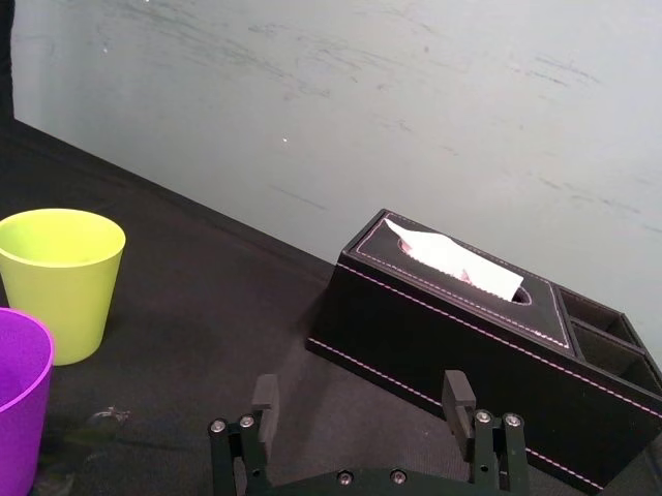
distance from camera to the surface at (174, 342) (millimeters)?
It's about 297 millimeters away.
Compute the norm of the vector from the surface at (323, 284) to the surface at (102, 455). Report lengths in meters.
0.252 meters or so.
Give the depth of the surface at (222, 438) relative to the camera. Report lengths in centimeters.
Estimated at 14.5 centimeters.
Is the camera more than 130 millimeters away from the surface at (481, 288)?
Yes.
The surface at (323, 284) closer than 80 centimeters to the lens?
Yes.
